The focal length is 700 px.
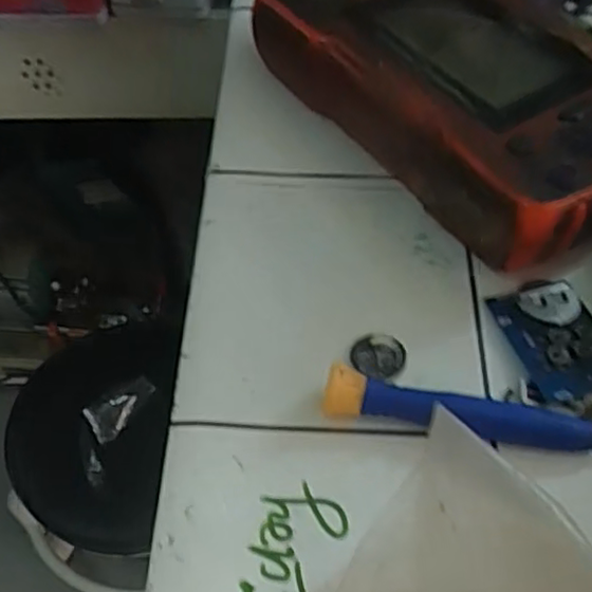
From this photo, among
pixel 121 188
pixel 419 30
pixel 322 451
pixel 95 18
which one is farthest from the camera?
pixel 121 188

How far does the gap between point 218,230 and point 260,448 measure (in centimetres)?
9.8

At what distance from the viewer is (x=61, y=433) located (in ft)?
2.511

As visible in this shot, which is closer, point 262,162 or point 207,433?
point 207,433

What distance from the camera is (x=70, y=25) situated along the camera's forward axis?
24.23 inches

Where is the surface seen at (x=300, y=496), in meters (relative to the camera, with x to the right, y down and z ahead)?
(0.001, 0.061, 0.206)

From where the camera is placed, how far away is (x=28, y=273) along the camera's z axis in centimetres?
94.1

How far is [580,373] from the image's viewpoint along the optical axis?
0.749ft

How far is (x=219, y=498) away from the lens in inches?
8.02

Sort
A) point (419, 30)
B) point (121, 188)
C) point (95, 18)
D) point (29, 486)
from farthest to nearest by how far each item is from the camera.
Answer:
1. point (121, 188)
2. point (29, 486)
3. point (95, 18)
4. point (419, 30)

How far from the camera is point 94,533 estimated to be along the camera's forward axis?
698mm

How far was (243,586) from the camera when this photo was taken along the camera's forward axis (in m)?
0.187

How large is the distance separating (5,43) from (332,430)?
553mm

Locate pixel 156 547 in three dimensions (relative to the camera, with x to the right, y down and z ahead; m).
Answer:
(-0.041, 0.073, 0.194)

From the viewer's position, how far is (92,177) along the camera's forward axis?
0.982 meters

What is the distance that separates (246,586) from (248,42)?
0.849ft

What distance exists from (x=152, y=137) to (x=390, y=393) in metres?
0.772

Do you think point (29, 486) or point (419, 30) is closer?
point (419, 30)

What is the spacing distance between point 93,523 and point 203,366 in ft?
1.789

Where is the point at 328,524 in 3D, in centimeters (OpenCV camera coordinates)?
(1.0, 6.8, 20.0)

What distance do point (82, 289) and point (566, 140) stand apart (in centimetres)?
83.2

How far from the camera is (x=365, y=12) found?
11.93 inches
